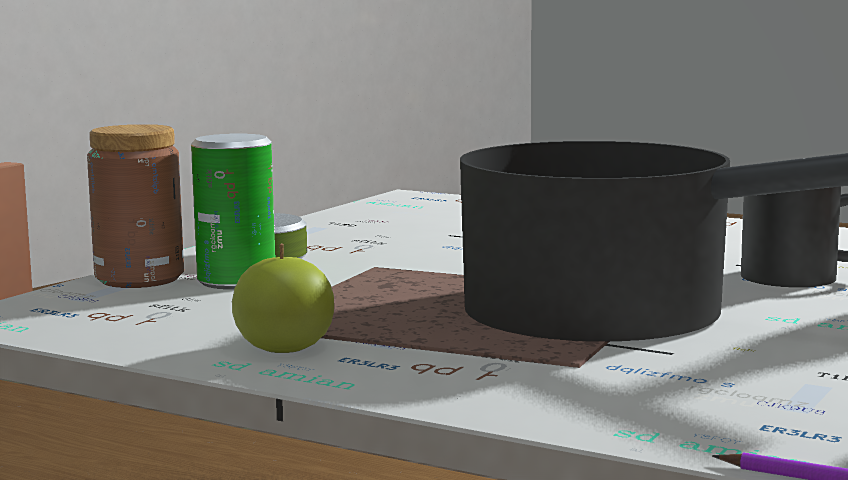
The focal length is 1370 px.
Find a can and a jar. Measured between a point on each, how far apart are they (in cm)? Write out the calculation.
Can: at (232, 206), depth: about 111.1 cm
Jar: at (135, 205), depth: about 111.8 cm
Difference in the image plane: about 8.0 cm
Depth difference = 111.8 - 111.1 = 0.7 cm
Total distance = sqrt(difference in the image plane^2 + depth difference^2) = sqrt(8.0^2 + 0.7^2) = 8.0 cm
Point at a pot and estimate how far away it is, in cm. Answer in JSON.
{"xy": [608, 234], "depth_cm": 93.4}
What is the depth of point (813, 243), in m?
1.11
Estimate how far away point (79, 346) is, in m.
0.96
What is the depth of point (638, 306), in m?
0.95
